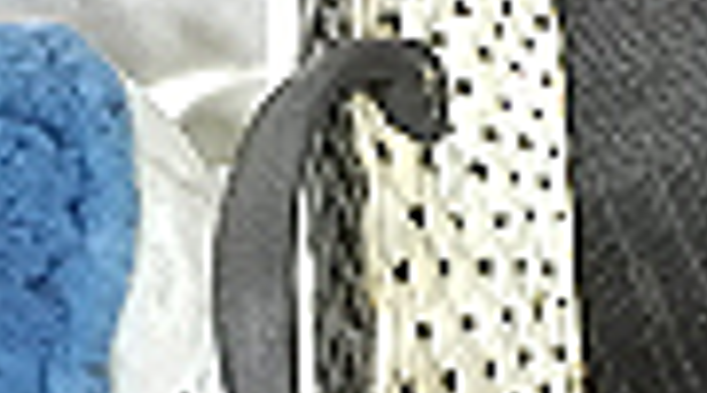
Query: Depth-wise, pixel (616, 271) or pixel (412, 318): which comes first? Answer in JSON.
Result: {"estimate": "pixel (412, 318)"}
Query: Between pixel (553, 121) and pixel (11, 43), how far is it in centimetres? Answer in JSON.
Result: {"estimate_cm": 20.3}
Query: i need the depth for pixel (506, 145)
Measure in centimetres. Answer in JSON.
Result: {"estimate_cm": 25.4}
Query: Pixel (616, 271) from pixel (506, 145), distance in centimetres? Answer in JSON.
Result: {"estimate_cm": 8.3}
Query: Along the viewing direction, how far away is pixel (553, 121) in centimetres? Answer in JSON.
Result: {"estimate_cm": 29.0}
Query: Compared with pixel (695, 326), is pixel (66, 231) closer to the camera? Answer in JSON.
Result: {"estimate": true}
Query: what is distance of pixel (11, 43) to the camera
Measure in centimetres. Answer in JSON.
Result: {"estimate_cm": 19.4}
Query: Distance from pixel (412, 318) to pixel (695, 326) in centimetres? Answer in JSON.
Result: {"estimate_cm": 14.5}
